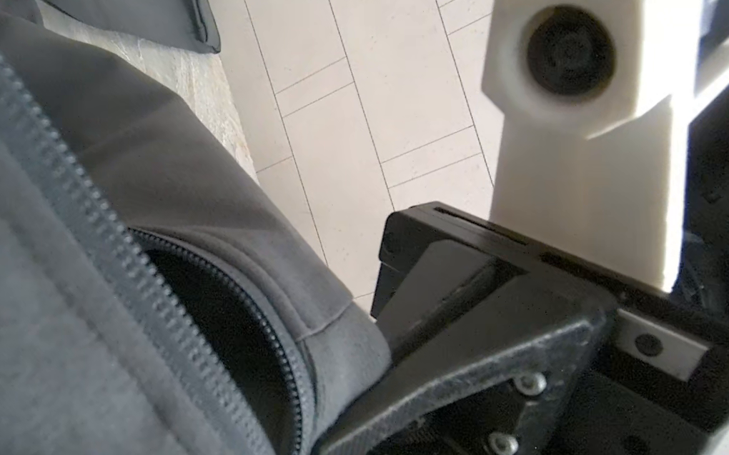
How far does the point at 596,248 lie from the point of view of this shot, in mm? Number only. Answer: 173
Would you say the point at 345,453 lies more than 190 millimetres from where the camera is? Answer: no
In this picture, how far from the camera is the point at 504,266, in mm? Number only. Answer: 169
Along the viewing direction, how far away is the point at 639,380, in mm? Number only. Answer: 165
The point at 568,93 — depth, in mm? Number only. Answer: 137
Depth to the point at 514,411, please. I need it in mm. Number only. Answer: 156
